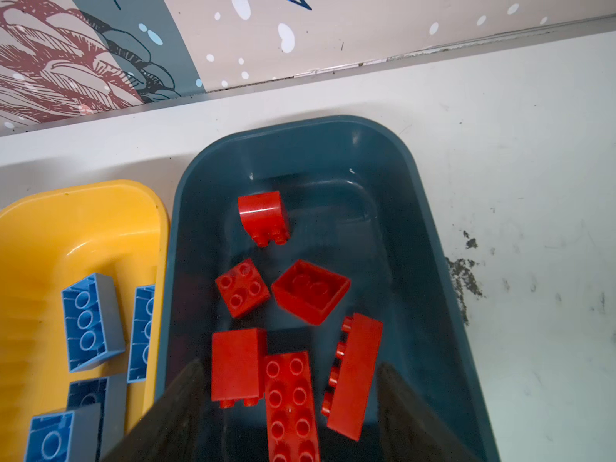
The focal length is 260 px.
Measured from the gripper's fingertips, which is farther: the yellow tub at (21, 240) or the teal tub at (407, 223)? Answer in JSON.
Answer:
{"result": "yellow tub"}
In the frame, is the teal tub at (407, 223) to the right or to the left of the red bricks? Answer in JSON.
Answer:
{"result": "right"}
robot gripper, reach the red bricks: which vertical image direction? Answer in JSON.
Answer:
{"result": "down"}
